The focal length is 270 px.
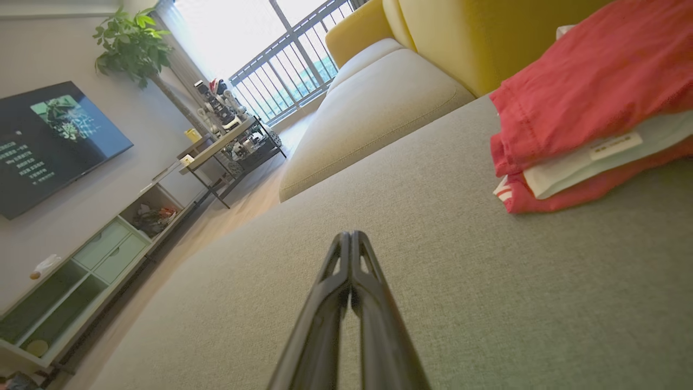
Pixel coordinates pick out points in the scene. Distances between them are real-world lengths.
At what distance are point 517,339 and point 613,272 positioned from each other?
0.216 ft

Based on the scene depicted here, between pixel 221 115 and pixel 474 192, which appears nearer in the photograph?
pixel 474 192

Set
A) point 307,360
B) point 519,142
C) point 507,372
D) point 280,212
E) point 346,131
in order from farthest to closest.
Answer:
point 346,131 → point 280,212 → point 519,142 → point 507,372 → point 307,360

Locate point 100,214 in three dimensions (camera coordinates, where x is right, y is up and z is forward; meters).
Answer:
(-2.093, 0.027, 2.214)

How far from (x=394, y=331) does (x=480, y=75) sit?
64.3 cm

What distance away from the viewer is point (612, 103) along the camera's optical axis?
0.501ft

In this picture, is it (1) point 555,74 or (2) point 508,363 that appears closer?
(2) point 508,363

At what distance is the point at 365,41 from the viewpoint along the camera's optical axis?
2.518m

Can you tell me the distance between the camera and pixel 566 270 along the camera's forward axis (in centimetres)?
16.0

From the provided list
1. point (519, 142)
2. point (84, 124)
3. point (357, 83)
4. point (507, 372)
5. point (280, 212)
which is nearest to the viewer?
point (507, 372)

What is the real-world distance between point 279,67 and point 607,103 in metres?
4.322

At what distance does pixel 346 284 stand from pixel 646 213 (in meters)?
0.196

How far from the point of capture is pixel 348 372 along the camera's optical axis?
0.190 metres

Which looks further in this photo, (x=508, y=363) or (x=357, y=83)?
(x=357, y=83)

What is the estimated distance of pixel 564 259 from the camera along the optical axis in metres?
0.164

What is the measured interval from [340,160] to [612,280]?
59.1 cm

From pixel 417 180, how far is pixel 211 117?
3.183 metres

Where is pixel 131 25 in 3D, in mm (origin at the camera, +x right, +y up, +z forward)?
(-2277, 2029, 2699)

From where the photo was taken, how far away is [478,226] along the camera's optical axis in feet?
0.703

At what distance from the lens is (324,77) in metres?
3.814

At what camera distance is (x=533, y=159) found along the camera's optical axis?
18.1cm

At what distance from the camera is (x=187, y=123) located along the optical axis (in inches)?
132.15

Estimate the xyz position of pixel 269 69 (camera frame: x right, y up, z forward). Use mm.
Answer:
(-1107, 2126, 3805)
